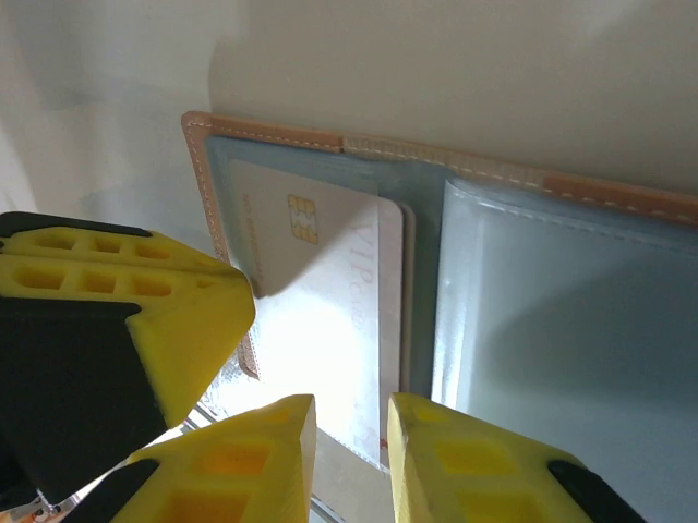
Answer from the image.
1. camera to the surface at (x=586, y=97) distance pls
A) 6.5 cm B) 1.4 cm C) 0.6 cm D) 3.0 cm
A
2. Would the surface at (x=183, y=413) be farther from the viewpoint than the holder near (x=567, y=327)?
A) Yes B) No
A
3. does the surface at (x=581, y=167) sit closer to the lens than the surface at (x=320, y=193) does
A) No B) Yes
B
4. Would you say the surface at (x=283, y=449) sits under 3 cm away from the camera?
A) No B) Yes
A
5. Range to the surface at (x=687, y=390)?
A) 9.5 cm B) 6.7 cm
B
6. Camera-to-surface at (x=124, y=487) range?
A) 1.4 cm B) 11.3 cm C) 2.9 cm D) 5.7 cm
D
7. How far apart, point to point, are the surface at (x=183, y=413) and the holder near (x=567, y=327)?
A) 1.4 cm B) 9.2 cm C) 2.7 cm D) 4.9 cm
B
